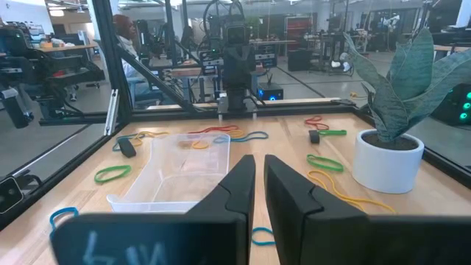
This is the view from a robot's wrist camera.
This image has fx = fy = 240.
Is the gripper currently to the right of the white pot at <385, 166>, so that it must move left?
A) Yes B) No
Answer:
B
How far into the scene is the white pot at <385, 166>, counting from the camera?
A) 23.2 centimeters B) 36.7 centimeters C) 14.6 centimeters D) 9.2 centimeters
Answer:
B
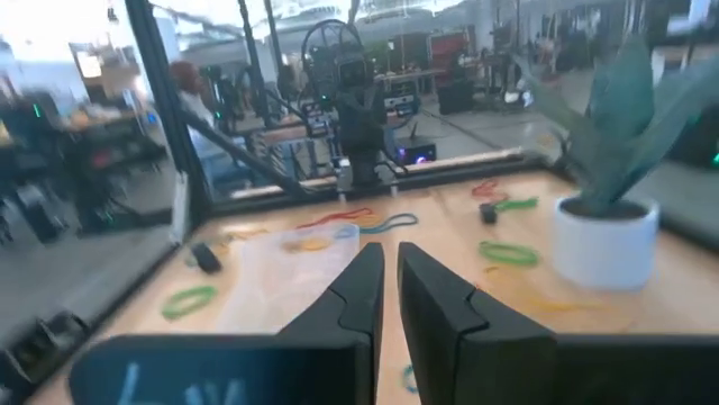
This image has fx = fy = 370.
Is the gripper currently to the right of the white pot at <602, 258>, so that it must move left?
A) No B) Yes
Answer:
A
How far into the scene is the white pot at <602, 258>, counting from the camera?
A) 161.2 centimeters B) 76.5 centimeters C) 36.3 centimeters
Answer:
C
